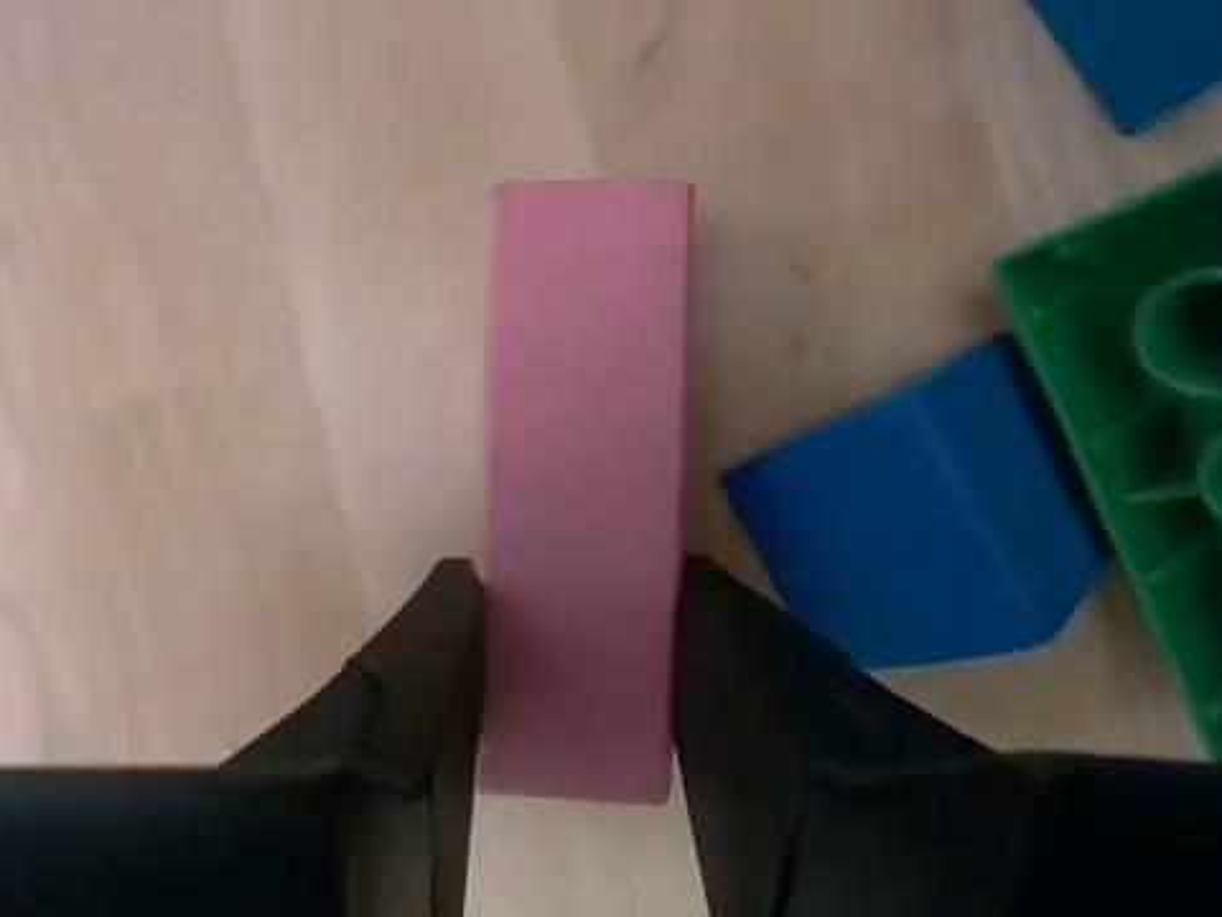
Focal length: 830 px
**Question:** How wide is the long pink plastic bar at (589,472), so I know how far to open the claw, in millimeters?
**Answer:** 21 mm

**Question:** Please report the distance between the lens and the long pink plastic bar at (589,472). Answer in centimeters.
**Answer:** Approximately 9.0 cm.

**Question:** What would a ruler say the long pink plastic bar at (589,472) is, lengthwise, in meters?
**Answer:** It measures roughly 0.068 m.

